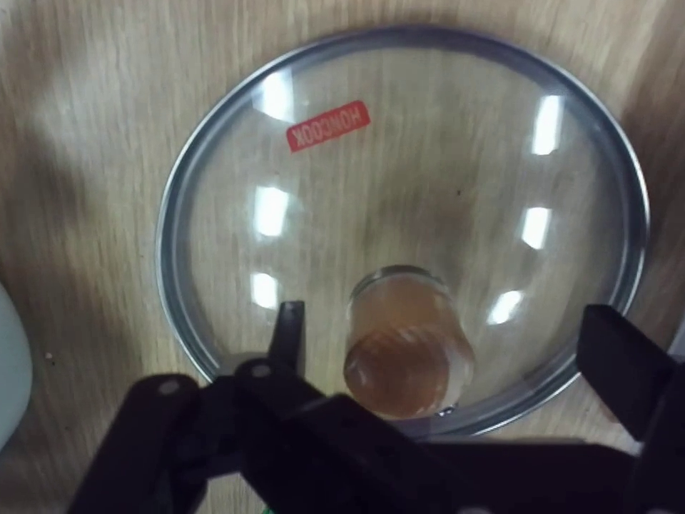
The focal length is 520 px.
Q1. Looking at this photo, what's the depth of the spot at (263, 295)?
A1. Close to 20.7 cm.

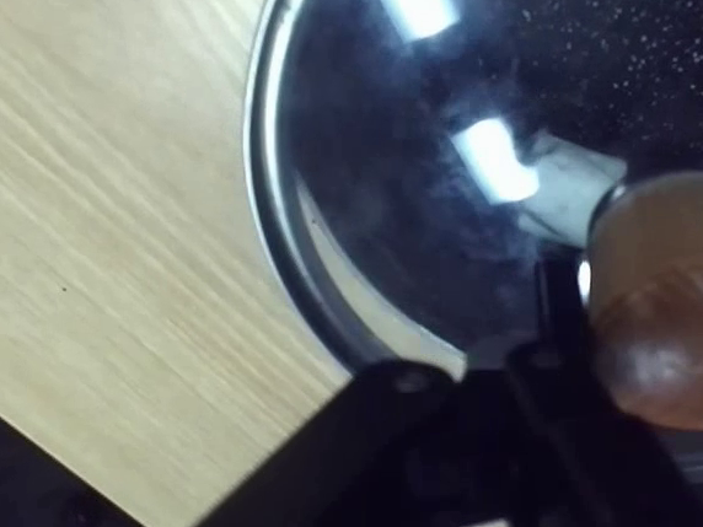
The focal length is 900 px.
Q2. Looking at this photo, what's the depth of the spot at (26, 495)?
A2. Close to 167.6 cm.

